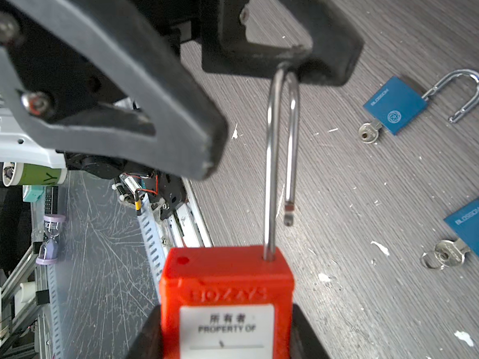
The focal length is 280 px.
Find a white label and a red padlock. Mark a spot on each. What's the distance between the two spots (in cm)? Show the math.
White label: pixel (225, 333), depth ≈ 7.9 cm
Red padlock: pixel (225, 287), depth ≈ 7.8 cm
Offset across the image ≈ 1.3 cm
Depth offset = 7.9 − 7.8 = 0.1 cm
Distance = √(offset across the image² + depth offset²) = √(1.3² + 0.1²) = 1.3 cm
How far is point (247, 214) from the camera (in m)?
0.338
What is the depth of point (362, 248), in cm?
25.4
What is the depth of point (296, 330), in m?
0.077
